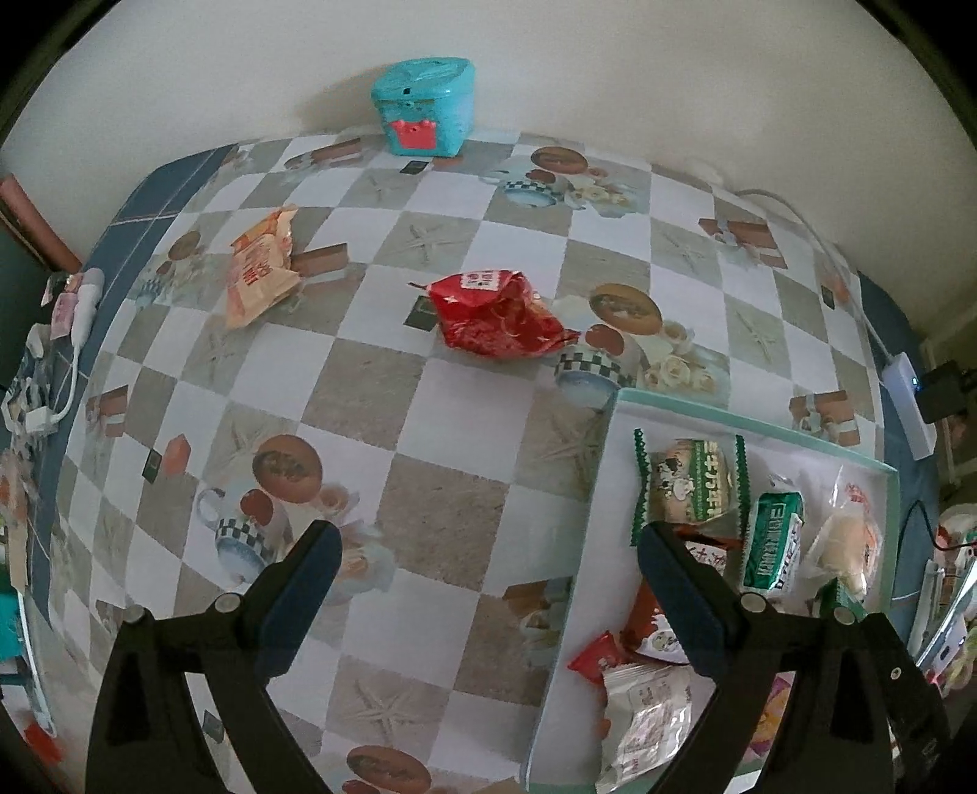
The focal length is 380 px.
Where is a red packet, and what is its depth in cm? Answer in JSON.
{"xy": [490, 313], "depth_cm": 18.0}
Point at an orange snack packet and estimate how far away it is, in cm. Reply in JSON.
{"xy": [262, 276], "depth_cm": 20.7}
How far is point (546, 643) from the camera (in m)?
0.177
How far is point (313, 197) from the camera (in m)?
0.278
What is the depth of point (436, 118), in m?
0.240
